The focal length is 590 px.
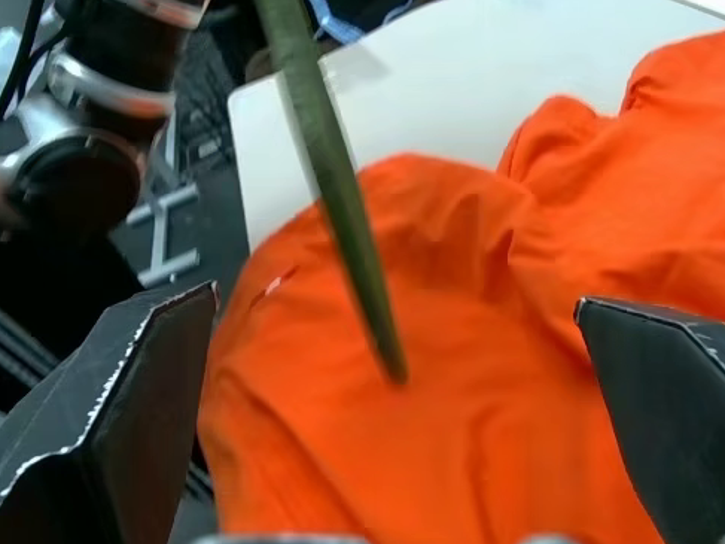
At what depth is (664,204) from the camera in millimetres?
279

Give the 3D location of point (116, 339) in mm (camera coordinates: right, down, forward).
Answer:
(-30, 8, 71)

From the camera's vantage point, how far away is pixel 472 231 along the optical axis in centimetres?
31.3

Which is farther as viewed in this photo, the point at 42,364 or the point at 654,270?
the point at 42,364

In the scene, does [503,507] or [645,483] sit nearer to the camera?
[645,483]

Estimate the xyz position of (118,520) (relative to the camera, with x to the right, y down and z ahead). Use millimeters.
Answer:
(-26, 26, 62)

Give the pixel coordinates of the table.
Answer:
(484, 57)

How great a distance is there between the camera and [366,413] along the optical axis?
26.8 cm

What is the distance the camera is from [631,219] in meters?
0.277

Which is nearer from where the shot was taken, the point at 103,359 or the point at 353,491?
the point at 103,359

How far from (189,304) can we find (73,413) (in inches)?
1.17

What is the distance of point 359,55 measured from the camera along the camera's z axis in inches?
24.19

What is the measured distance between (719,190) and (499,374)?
0.135 m

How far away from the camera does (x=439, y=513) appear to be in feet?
0.716

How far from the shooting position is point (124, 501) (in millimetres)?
63

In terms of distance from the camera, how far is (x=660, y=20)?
0.467 m

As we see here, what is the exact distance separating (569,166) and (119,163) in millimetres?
241

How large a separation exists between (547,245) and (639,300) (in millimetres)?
53
